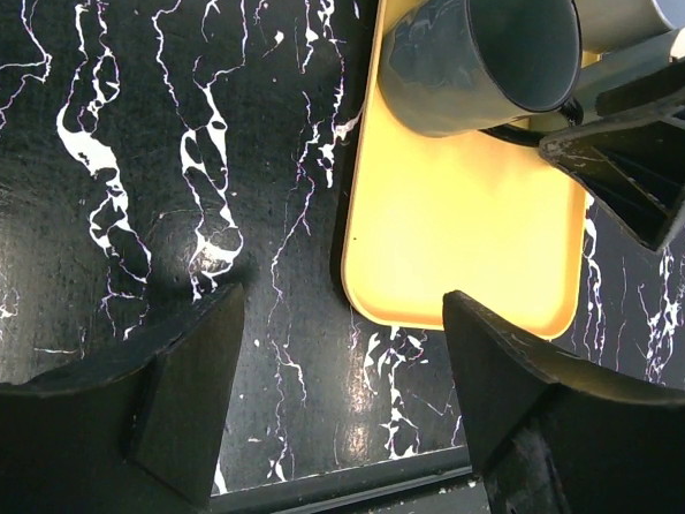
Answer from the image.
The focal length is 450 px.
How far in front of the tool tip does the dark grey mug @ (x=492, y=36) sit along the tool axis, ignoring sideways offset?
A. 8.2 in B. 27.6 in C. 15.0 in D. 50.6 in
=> A.
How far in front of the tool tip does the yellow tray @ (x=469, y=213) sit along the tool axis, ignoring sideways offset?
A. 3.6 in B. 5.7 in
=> B.
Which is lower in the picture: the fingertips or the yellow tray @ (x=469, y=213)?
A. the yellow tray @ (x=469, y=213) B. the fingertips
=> B.
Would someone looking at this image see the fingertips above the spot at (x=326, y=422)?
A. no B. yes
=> B.
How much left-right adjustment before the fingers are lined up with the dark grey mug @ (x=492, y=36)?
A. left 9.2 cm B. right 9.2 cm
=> B.
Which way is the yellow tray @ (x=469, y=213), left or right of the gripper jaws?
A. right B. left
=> A.
